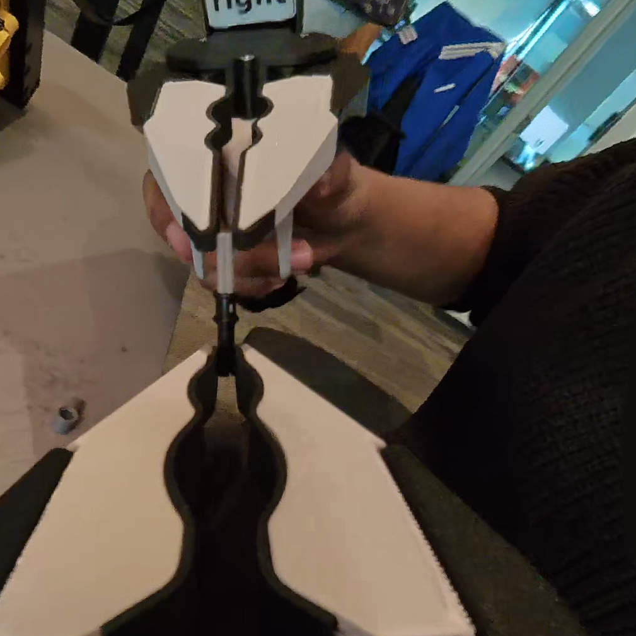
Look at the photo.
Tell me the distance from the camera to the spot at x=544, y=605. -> 2.7 in or so.
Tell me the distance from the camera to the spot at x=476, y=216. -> 14.7 in or so.
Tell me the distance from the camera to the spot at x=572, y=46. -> 142.8 in or so.
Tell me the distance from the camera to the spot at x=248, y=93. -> 8.7 in or so.
